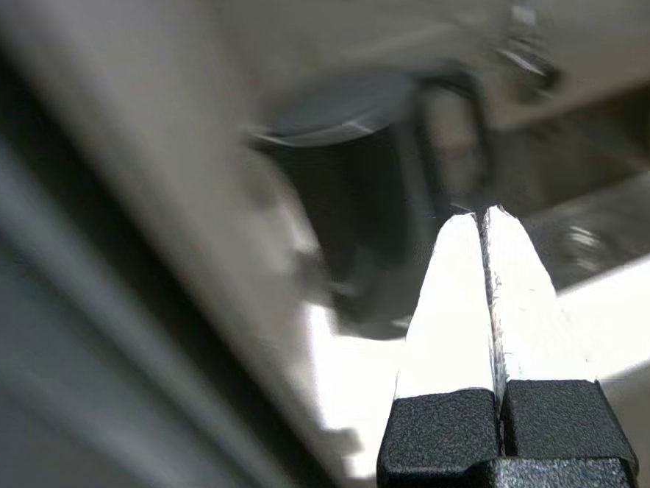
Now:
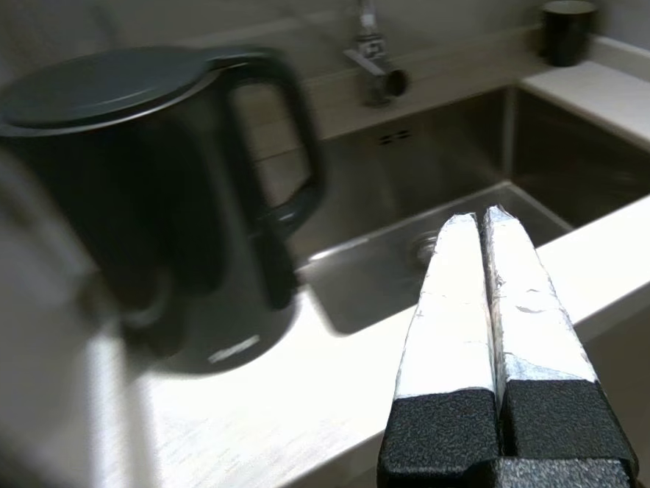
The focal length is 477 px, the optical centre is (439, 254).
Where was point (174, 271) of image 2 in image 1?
[374, 250]
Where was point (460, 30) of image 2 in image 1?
[612, 19]
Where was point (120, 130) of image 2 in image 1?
[349, 138]
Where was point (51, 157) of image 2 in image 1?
[301, 160]
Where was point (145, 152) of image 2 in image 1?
[363, 155]
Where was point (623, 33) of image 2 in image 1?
out of view
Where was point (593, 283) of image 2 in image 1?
out of view
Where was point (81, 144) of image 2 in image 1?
[322, 150]
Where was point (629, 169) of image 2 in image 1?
out of view
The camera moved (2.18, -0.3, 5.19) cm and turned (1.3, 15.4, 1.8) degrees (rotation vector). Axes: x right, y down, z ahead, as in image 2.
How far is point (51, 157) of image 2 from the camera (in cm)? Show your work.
In image 1: (301, 160)
Lens distortion: too large to triangulate
Estimated depth ≈ 25.9 cm
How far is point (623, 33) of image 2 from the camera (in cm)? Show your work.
In image 1: out of view, so can't triangulate
Estimated depth ≈ 81.1 cm
